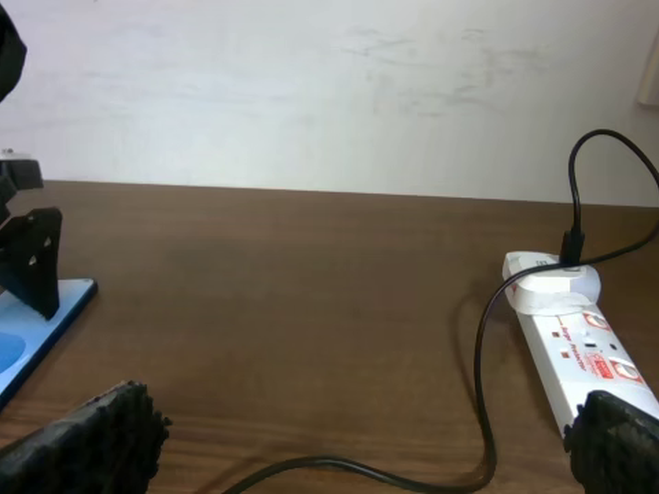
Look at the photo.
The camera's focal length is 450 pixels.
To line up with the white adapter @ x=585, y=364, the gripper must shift right.
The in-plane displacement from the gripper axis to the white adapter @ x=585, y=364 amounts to 0.15 meters right and 0.13 meters down.
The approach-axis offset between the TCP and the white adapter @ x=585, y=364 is 0.18 meters.
